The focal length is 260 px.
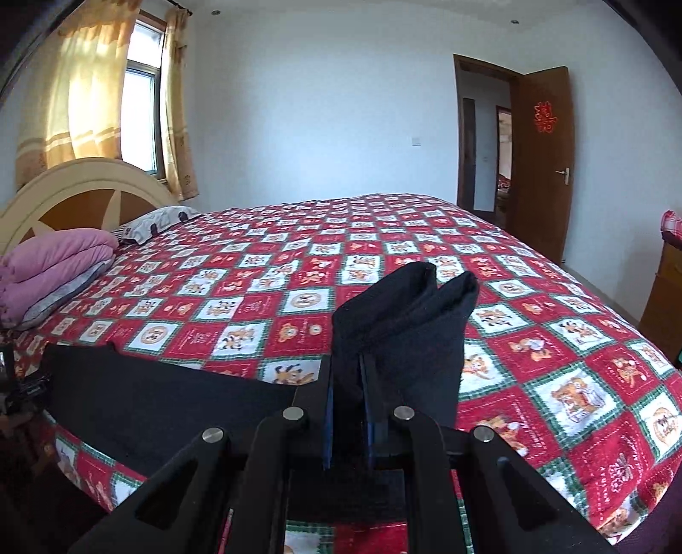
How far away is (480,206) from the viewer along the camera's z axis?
12.290 feet

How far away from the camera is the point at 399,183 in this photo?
2299 mm

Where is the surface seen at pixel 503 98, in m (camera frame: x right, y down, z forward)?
(2.680, -3.274, 2.858)

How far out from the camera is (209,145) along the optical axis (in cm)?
204.2

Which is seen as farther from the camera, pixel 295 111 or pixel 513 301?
pixel 295 111

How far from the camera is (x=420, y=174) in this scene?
88.81 inches

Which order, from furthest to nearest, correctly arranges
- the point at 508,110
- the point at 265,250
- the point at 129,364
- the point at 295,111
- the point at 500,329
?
the point at 508,110 → the point at 295,111 → the point at 265,250 → the point at 500,329 → the point at 129,364

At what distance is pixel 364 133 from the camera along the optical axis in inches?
81.73

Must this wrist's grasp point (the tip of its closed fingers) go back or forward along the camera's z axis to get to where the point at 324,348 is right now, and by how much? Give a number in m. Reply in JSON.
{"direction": "forward", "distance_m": 0.196}

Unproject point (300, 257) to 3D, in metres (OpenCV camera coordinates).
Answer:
(-0.106, -0.088, 0.638)

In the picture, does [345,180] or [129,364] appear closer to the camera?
[129,364]

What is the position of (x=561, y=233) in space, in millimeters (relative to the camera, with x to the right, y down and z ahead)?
(1975, -544, 1718)

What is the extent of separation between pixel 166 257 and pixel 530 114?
3177 mm

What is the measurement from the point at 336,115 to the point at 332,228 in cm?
176.7

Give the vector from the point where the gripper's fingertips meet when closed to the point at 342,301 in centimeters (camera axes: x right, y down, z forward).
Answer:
(-0.2, -2.4, 30.7)

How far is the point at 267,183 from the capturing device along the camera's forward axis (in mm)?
2276

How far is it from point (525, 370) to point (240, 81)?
286.0 cm

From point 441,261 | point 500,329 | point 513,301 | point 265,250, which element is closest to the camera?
point 500,329

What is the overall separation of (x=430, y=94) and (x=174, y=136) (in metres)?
2.259

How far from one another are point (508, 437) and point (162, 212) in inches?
62.74

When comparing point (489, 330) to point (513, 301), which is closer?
point (489, 330)

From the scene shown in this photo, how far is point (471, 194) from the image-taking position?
364.4 centimetres

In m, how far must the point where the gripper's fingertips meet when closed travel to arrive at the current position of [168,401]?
0.203

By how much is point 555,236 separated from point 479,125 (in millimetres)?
2563

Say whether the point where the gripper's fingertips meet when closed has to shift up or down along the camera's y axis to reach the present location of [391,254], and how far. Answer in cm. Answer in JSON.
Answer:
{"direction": "up", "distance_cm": 13.1}

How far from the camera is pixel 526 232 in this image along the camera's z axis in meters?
2.296

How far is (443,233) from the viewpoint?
2.585 feet
